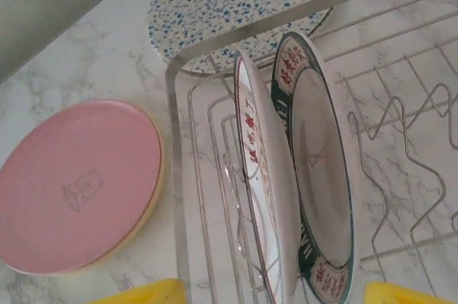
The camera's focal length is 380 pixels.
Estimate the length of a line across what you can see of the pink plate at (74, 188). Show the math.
Actual size ≈ 19.7 cm
Opposite edges: (3, 260), (147, 116)
Size in the image = √((147 - 3)² + (260 - 116)²) = 204 px
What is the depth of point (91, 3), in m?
0.646
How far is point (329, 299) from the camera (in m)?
0.231
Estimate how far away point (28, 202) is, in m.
0.405
